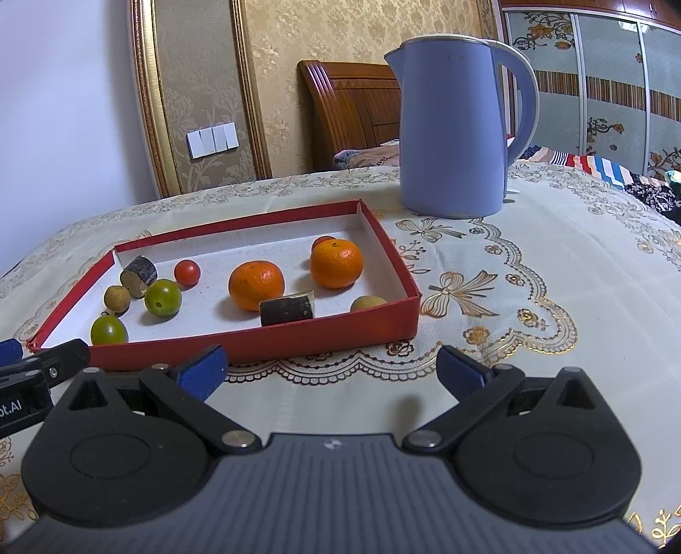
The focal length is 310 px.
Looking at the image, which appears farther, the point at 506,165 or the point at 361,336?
the point at 506,165

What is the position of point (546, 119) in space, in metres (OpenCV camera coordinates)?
(2.327, -1.614, 2.563)

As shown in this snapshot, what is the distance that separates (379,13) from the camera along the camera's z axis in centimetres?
126.5

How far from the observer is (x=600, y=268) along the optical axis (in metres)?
0.234

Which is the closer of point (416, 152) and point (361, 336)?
point (361, 336)

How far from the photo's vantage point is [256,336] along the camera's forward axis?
182 millimetres

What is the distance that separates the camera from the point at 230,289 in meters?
0.243

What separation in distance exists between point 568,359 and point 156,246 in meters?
0.420

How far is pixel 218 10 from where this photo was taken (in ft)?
2.551

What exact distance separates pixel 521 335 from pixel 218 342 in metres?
0.199

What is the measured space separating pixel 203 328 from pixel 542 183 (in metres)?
0.583

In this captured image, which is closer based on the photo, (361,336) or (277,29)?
(361,336)

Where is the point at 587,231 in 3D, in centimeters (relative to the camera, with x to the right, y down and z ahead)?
(32.2, -4.8, 30.2)

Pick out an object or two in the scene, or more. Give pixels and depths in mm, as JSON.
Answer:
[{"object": "blue kettle", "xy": [451, 128], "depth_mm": 332}, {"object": "red tray", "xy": [324, 333], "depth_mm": 187}]

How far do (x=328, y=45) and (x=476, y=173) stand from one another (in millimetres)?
1217

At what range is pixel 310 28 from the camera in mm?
1078

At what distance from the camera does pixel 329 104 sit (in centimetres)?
114.9

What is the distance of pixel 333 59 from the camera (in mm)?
1204
